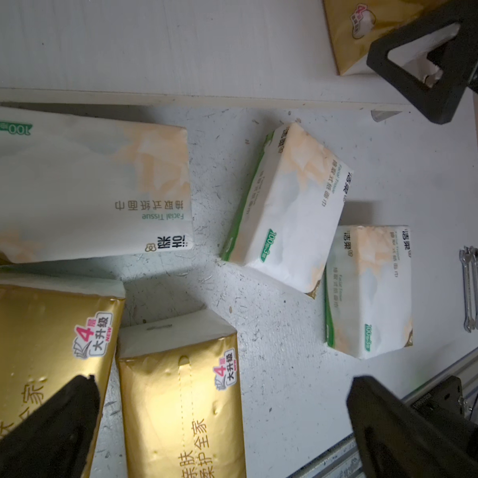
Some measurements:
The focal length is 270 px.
If you stood opposite the camera facing the lens, which side is the white tissue box near x=78, y=186 on, left or right?
Answer: right
Would the centre of the photo get closer to the white tissue box near x=78, y=186 if the white tissue box near x=78, y=186 were nudged slightly leftward?
Answer: no
Suppose the camera faces due south. Is the white tissue pack near x=290, y=210 on the west or east side of the gold tissue pack near x=176, y=355?
Answer: west
A curtain drawn sideways across the camera's view hides the gold tissue pack near x=176, y=355 sooner than the white tissue pack near x=290, y=210. Was it drawn from the left or right?
Answer: left
